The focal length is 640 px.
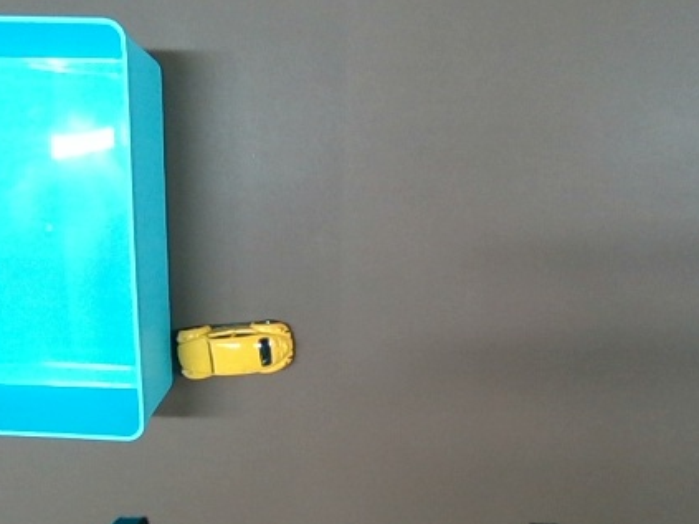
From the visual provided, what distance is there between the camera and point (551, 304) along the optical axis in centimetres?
58.2

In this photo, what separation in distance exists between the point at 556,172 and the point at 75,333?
0.470 m

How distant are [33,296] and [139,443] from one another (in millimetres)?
171

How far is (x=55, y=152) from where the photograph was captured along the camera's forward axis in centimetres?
59.6

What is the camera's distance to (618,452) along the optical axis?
0.594 metres

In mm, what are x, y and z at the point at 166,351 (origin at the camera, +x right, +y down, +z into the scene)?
(-167, 82, 586)

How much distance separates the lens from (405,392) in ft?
1.969

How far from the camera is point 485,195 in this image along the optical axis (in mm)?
574

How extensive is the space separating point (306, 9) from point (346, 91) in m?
0.075

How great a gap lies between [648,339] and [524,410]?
133mm

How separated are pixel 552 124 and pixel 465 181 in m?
0.090

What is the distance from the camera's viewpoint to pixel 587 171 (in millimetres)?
566

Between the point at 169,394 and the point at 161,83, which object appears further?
the point at 169,394

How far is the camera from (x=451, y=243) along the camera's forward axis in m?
0.581

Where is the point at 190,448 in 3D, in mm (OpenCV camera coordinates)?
(-155, 183, 621)

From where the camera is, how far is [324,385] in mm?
605

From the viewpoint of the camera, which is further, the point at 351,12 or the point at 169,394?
the point at 169,394

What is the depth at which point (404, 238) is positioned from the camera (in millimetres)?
583

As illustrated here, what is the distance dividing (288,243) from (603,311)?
29.7 cm

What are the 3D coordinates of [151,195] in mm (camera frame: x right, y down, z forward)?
(-164, -54, 546)
